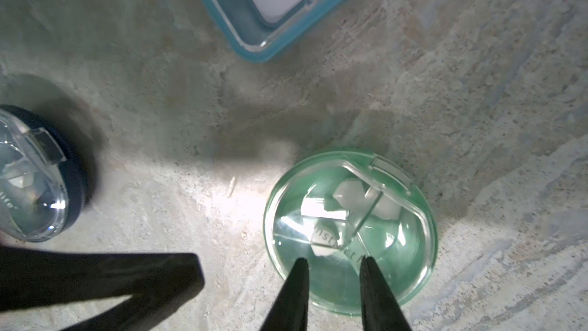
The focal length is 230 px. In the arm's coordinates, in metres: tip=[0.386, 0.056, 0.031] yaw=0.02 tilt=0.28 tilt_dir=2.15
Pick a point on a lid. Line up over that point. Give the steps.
Lid: at (347, 209)
Going straight down, the gripper lands at: (335, 240)
Gap right in the picture: about 0.005 m
Gap up in the picture: about 0.015 m
Picture right, in the arm's axes = (cos(yaw), sin(yaw)) = (cos(0.02), sin(0.02)) = (1.000, 0.020)
Picture up, in the arm's axes = (-sin(yaw), cos(yaw)) = (-0.020, 1.000)
Move = gap right * picture right + gap up * picture up = 0.005 * (1.000, 0.020) + 0.015 * (-0.020, 1.000) = (0.005, 0.015) m
New position = tip + move = (0.386, 0.056) + (0.005, 0.015) = (0.391, 0.071) m
Distance to move = sqrt(0.005^2 + 0.015^2) = 0.016 m
Lined up to begin with (within 0.02 m)? 0.016 < 0.02, so yes
